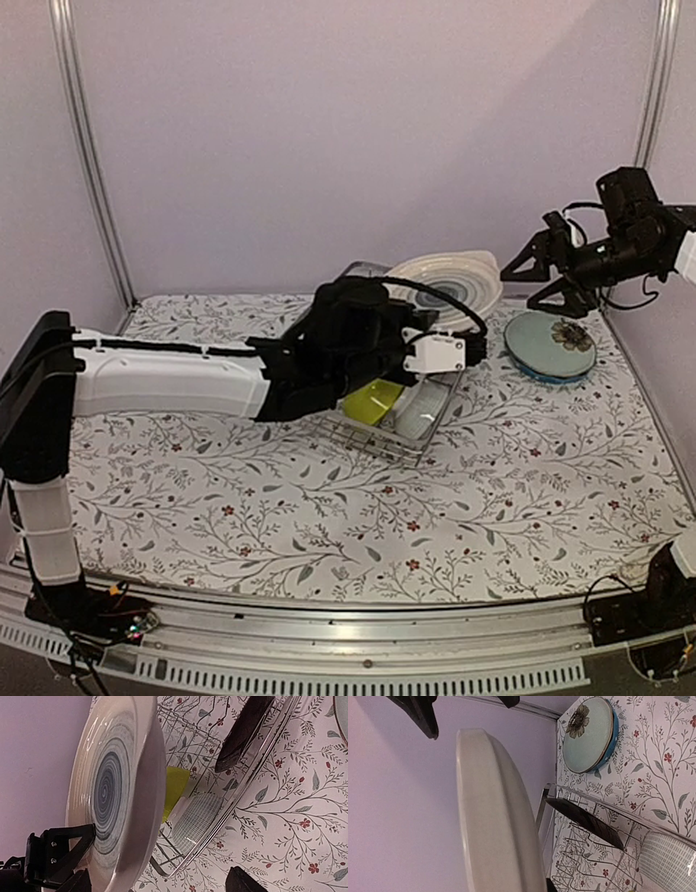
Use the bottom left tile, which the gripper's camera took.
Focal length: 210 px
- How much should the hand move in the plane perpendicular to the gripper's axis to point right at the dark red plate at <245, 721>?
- 9.3 centimetres right, then 5.4 centimetres up
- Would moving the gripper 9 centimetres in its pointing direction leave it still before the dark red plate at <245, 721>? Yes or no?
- Yes
